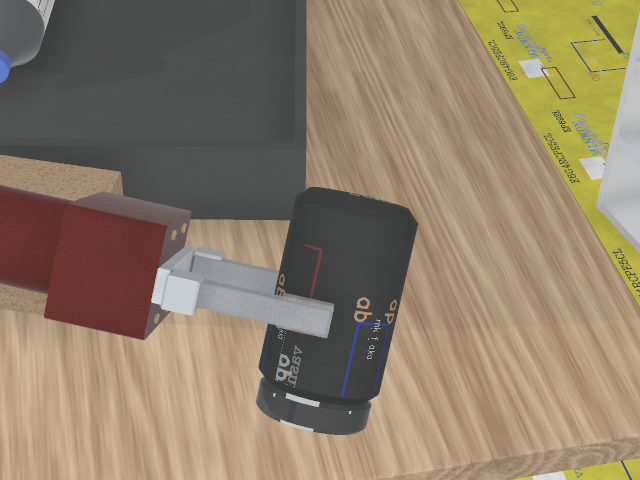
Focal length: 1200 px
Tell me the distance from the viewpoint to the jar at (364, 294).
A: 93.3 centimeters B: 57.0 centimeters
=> B
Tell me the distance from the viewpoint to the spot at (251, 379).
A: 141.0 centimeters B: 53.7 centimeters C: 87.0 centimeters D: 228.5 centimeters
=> C
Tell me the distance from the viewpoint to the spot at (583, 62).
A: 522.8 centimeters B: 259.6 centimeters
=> B
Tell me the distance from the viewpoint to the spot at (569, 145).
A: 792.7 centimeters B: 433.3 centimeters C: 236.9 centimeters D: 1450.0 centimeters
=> C
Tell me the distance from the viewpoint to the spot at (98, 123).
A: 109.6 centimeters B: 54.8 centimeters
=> A
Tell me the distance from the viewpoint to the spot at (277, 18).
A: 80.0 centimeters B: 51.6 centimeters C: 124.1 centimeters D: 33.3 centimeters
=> C
